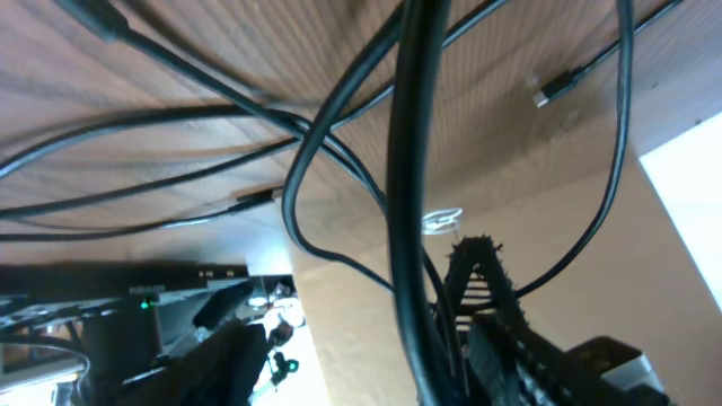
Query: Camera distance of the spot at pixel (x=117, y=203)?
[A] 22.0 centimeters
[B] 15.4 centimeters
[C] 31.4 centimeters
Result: [A] 22.0 centimeters
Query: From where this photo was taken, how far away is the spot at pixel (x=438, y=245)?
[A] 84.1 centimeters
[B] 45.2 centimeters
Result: [A] 84.1 centimeters
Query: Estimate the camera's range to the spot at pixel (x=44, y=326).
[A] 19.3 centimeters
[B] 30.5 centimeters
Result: [B] 30.5 centimeters
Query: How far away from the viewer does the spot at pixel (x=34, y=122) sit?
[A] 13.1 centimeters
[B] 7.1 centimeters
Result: [A] 13.1 centimeters
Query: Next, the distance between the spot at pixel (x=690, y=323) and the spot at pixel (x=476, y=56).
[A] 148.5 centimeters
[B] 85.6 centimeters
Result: [B] 85.6 centimeters
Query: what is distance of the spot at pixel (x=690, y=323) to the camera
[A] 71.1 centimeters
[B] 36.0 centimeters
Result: [A] 71.1 centimeters
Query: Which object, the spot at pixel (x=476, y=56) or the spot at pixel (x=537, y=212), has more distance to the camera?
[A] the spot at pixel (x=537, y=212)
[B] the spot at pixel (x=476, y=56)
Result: [A] the spot at pixel (x=537, y=212)
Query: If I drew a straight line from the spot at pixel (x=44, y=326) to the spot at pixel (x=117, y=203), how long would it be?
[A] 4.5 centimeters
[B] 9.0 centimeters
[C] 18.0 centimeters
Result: [C] 18.0 centimeters
